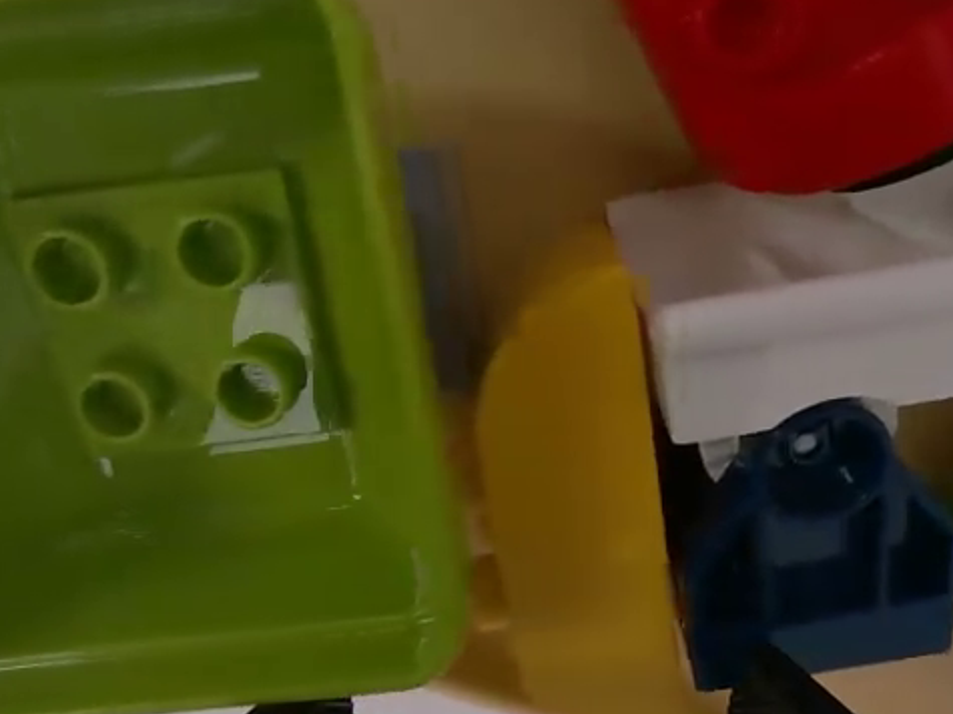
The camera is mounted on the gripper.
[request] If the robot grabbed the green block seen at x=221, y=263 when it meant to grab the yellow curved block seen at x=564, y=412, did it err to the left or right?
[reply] left
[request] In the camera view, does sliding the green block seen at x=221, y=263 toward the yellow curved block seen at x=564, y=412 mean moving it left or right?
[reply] right
